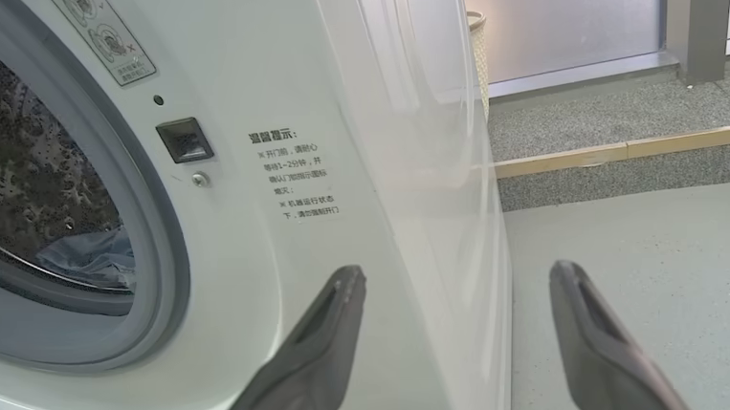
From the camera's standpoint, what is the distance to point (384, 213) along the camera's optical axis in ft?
0.791

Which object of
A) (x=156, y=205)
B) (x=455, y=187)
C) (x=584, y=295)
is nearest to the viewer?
(x=584, y=295)

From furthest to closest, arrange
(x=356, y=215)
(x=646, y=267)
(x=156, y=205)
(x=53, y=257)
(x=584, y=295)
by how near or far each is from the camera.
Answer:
(x=646, y=267) > (x=53, y=257) > (x=156, y=205) > (x=356, y=215) > (x=584, y=295)

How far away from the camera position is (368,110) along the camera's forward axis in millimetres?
231

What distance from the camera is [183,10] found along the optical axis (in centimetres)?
21.0

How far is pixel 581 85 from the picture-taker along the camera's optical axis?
1053 millimetres

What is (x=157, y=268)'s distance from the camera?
0.328m

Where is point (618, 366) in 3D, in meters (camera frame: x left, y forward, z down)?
(-0.040, 0.070, 0.026)

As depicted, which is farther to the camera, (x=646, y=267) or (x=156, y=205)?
(x=646, y=267)

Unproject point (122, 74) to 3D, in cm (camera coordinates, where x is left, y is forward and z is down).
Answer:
(11.7, 25.5, -6.4)

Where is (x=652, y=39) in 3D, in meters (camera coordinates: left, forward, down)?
(-0.664, 0.999, -0.390)

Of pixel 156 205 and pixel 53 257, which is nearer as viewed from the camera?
pixel 156 205

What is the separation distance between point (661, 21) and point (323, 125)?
1088mm

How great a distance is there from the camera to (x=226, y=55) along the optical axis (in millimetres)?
216

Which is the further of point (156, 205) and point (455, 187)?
point (455, 187)

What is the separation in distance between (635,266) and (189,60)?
29.31 inches

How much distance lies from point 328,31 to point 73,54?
14.0cm

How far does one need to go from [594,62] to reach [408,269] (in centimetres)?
103.1

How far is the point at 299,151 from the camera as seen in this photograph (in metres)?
0.231

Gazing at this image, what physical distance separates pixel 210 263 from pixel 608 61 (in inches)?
41.97

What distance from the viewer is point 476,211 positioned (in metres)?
0.487

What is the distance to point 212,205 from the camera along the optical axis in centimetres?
28.8

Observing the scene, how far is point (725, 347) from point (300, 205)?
617 mm
